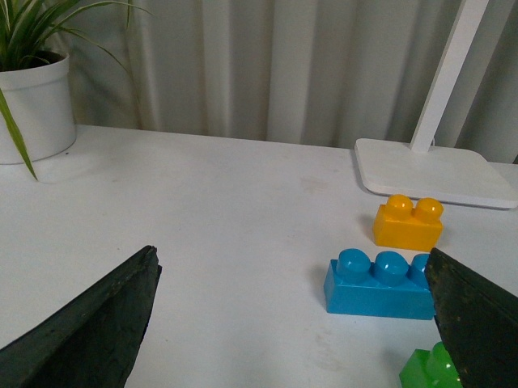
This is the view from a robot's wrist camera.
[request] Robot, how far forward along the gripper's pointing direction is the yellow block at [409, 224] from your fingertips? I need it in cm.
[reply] About 21.2 centimetres.
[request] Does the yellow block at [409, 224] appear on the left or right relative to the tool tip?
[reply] I'd say right.
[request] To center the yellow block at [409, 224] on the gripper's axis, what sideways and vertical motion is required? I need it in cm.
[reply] It's 15.5 centimetres to the right and 13.4 centimetres down in the gripper's frame.
